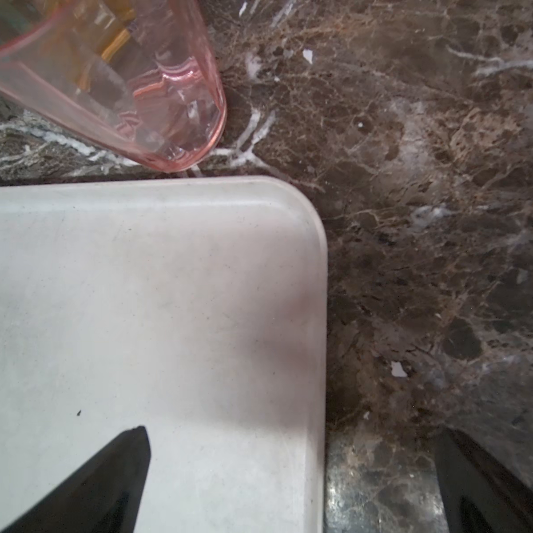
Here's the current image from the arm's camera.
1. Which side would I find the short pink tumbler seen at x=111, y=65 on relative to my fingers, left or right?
left
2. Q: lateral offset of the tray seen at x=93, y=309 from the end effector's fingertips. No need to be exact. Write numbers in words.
left: eleven centimetres
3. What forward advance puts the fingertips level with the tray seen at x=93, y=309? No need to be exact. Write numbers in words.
seven centimetres
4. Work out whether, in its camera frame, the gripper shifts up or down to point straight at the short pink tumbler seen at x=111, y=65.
up
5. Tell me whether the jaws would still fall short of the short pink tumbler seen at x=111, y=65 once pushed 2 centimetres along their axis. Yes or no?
yes
